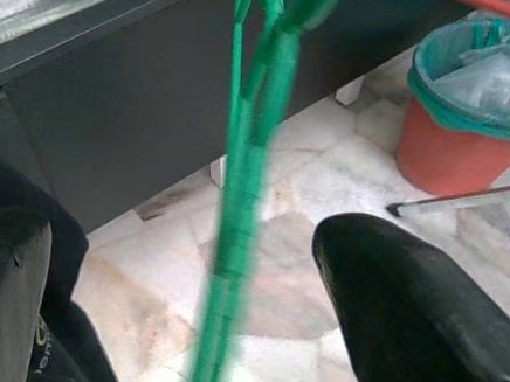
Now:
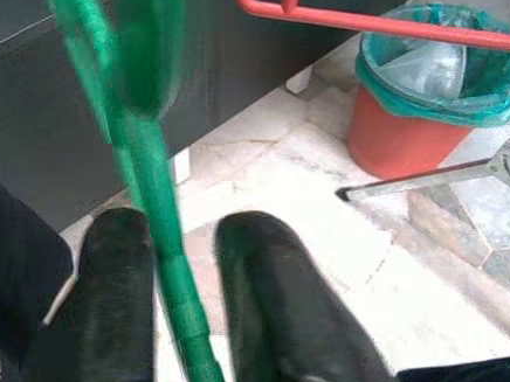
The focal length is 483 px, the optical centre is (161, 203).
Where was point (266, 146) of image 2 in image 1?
[312, 155]
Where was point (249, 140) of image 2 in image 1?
[295, 149]
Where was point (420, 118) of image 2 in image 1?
[473, 133]
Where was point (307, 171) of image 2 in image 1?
[353, 182]
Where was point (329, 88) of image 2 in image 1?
[379, 100]
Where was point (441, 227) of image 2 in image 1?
[491, 245]
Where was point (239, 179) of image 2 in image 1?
[282, 186]
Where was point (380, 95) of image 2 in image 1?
[432, 108]
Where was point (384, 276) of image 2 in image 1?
hidden
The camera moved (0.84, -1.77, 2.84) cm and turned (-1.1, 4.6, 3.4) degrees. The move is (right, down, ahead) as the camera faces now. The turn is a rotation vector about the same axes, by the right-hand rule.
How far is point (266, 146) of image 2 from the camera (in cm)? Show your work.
In image 1: (312, 155)
Lens distortion: small
With the camera's turn undone = (312, 155) rotated by (1.1, -4.6, -3.4) degrees = (267, 139)
Shift in y = 139 - 146 = -7 px, too small to triangulate
Estimated depth ≈ 101.1 cm
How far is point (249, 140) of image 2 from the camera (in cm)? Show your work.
In image 1: (295, 149)
Lens distortion: small
With the camera's turn undone = (295, 149) rotated by (1.1, -4.6, -3.4) degrees = (251, 134)
Shift in y = 134 - 140 = -6 px, too small to triangulate
Estimated depth ≈ 102.1 cm
